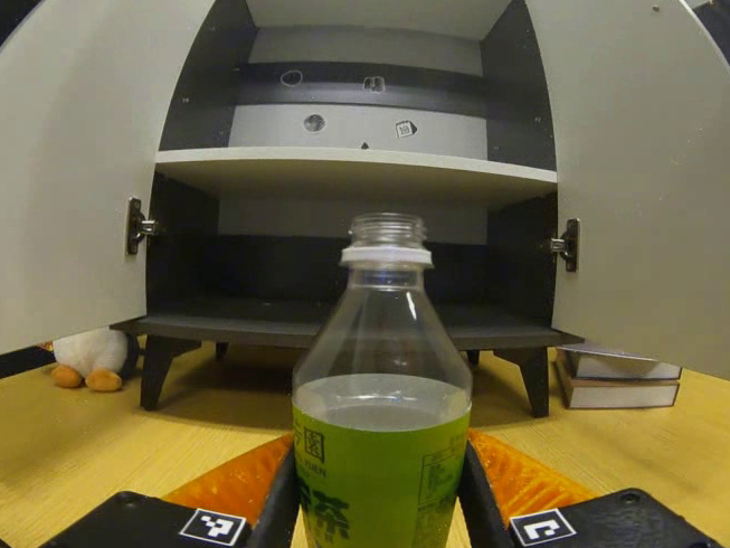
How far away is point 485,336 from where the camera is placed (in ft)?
1.164

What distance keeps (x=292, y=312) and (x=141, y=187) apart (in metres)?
0.261

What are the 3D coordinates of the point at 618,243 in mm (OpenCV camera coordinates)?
(225, -32, 265)

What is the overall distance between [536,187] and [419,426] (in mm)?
381

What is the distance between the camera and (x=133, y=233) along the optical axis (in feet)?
0.974

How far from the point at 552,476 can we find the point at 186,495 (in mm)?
115

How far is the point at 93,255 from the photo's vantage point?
9.37 inches

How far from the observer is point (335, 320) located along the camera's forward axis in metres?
0.115

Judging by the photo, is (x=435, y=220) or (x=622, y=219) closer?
(x=622, y=219)

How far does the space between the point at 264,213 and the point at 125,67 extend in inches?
15.30

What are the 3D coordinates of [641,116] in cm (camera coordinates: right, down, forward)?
(23.2, -15.5, 21.2)

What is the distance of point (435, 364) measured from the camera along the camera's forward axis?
4.10 inches

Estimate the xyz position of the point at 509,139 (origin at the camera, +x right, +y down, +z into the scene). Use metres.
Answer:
(0.229, -0.250, 0.516)

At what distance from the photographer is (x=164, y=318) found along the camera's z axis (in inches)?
13.96

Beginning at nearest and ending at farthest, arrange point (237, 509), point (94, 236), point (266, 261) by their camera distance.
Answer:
point (237, 509) < point (94, 236) < point (266, 261)

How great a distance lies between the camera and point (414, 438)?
9.1 cm

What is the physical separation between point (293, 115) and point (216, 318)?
434 mm

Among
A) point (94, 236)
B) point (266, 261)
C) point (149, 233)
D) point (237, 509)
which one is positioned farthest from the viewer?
point (266, 261)

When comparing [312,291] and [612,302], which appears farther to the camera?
[312,291]

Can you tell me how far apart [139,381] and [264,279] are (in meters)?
0.285

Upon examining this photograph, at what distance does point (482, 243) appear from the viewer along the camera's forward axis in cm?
61.2

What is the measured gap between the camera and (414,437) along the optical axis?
9.1 centimetres

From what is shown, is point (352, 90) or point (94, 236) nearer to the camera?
point (94, 236)
